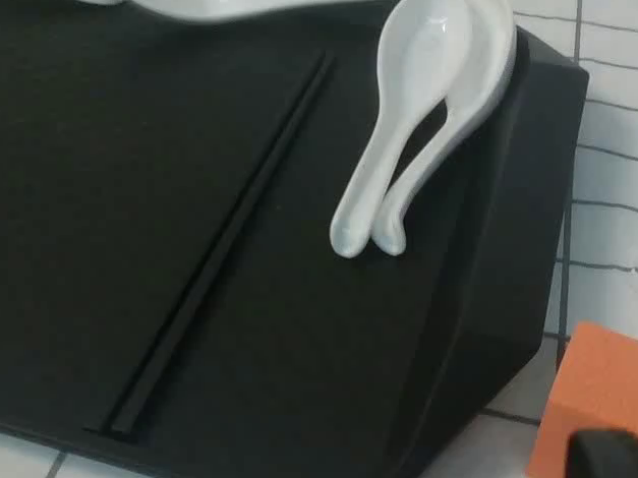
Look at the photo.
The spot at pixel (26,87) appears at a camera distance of 0.440 m.
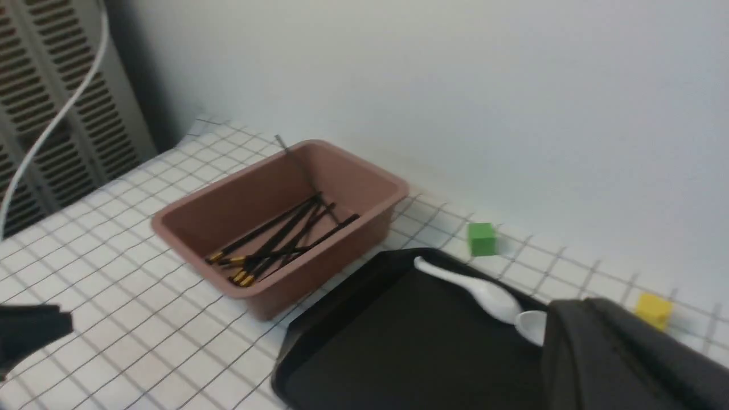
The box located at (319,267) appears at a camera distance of 0.665 m.
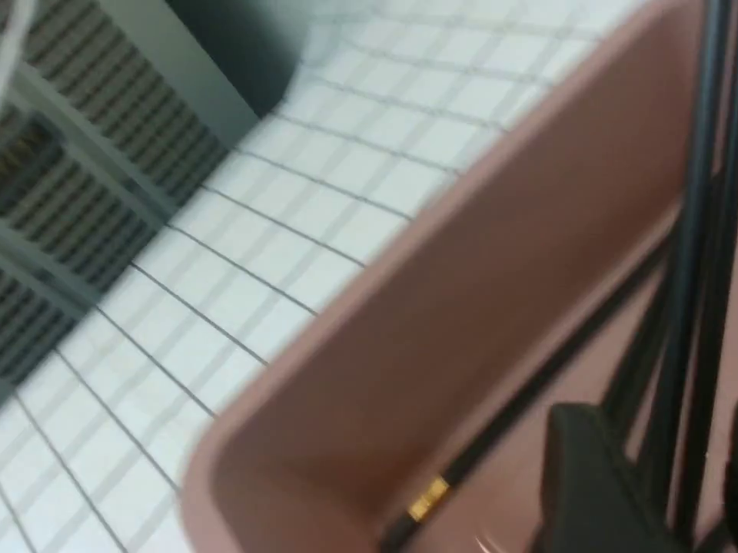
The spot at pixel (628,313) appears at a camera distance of 0.325 m.
